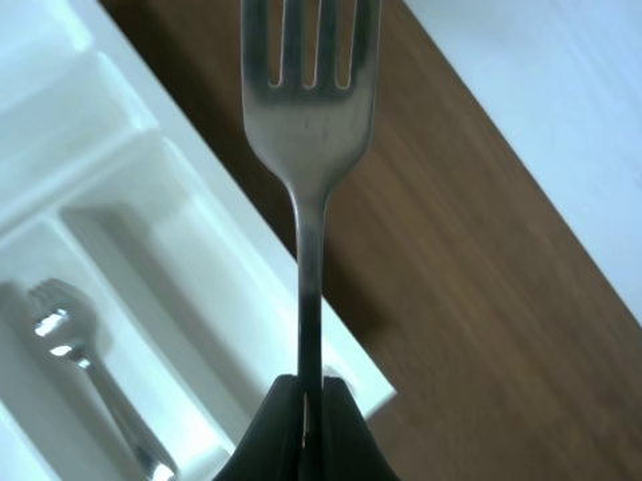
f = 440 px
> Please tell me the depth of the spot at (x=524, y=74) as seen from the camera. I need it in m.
0.368
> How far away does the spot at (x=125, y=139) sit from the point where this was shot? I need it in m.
0.364
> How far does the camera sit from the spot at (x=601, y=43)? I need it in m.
0.303
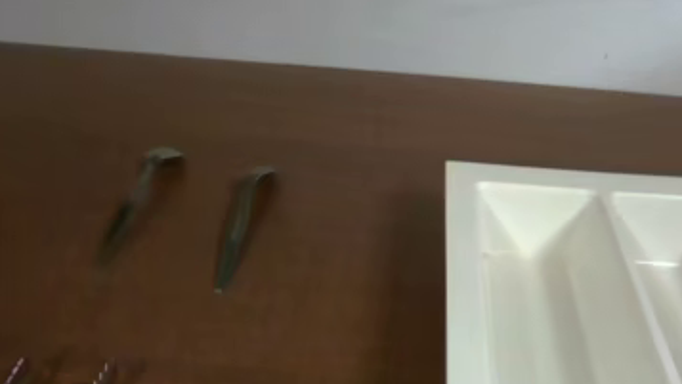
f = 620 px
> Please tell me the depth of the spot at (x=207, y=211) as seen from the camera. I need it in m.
0.421
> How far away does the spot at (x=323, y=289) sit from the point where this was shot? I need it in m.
0.356
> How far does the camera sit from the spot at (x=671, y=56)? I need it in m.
0.558
